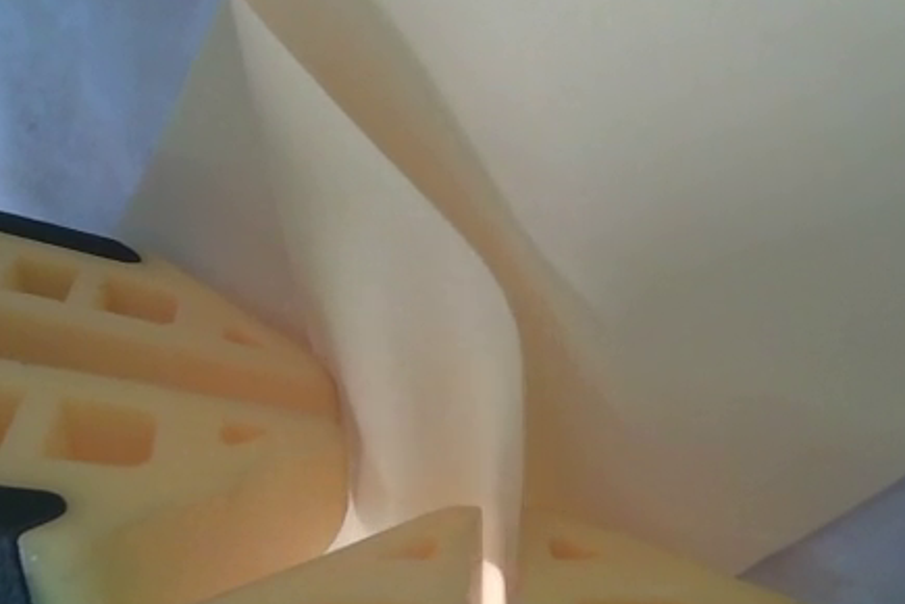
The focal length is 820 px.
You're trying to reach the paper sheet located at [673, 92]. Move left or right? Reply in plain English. For the paper sheet, it's right.
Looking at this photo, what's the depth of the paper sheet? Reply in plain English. 3.0 in.
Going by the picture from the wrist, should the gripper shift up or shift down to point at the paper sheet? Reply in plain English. Camera frame says up.
